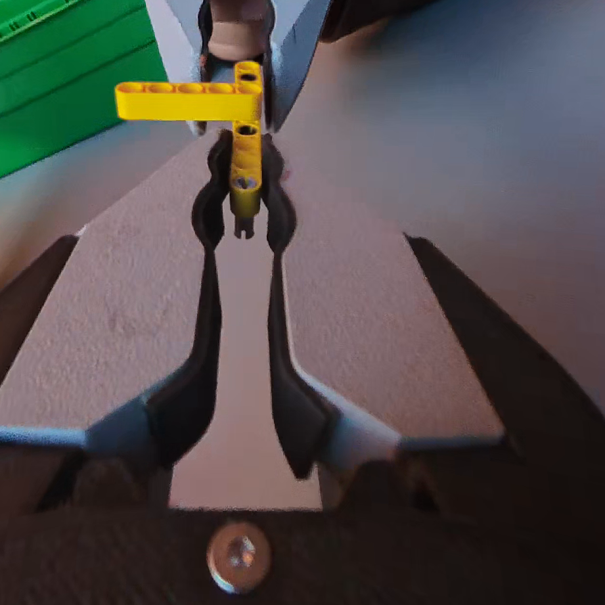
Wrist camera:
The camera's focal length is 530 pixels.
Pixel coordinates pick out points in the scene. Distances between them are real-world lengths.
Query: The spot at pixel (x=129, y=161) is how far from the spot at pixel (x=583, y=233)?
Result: Approx. 28 centimeters
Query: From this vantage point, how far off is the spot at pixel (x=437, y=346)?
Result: Approx. 8 centimeters
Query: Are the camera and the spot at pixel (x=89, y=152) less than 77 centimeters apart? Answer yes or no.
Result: Yes
